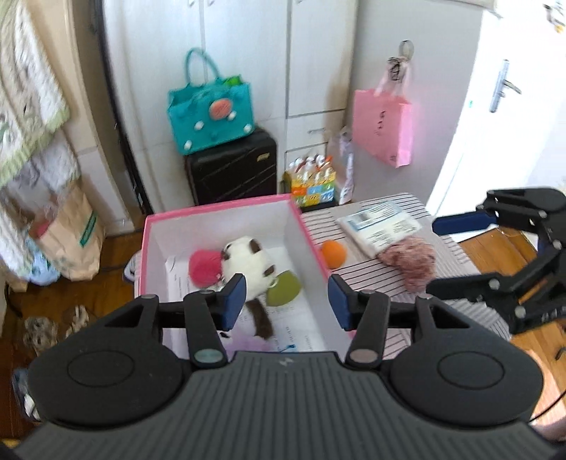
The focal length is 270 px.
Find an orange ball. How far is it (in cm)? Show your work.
Pixel: (333, 253)
Edges: (328, 239), (341, 266)
Apparent size = √((341 − 328)² + (266 − 239)²) = 30 px
Physical size ≈ 4.7 cm
Depth = focal length × physical size ÷ apparent size = 270 × 4.7 ÷ 30 = 42.3 cm
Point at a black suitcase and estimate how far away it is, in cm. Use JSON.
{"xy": [232, 170], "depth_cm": 96.0}
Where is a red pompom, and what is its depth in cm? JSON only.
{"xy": [205, 266], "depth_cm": 35.5}
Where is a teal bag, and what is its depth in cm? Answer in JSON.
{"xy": [210, 113], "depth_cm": 80.7}
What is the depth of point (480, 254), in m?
1.250
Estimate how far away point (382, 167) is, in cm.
115.4
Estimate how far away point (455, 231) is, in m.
0.193
